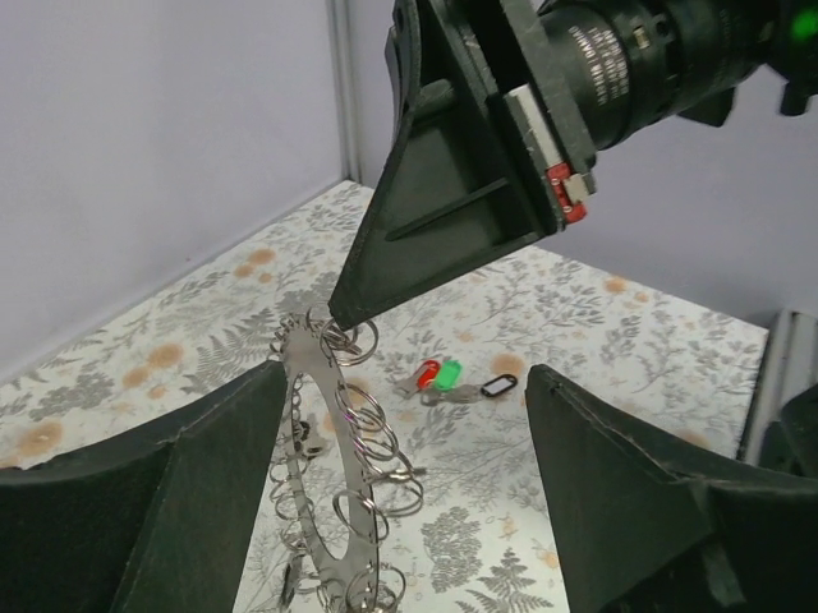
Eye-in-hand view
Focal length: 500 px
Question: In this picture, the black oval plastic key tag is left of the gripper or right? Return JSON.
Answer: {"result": "right"}

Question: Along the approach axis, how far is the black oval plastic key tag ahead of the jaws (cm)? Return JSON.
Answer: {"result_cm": 21.6}

